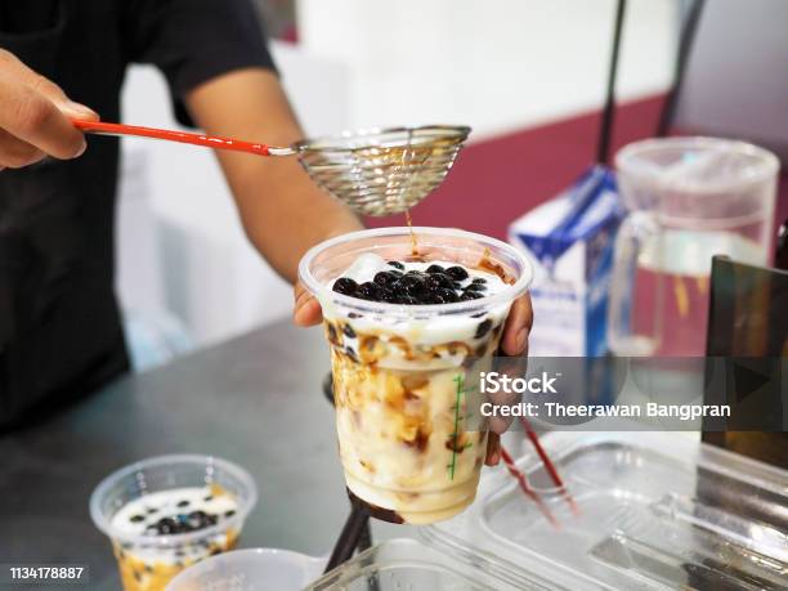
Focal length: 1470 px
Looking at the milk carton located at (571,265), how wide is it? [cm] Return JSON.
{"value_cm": 7.9}
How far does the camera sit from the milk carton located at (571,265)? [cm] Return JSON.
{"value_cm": 109.7}
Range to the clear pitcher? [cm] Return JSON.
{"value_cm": 118.3}
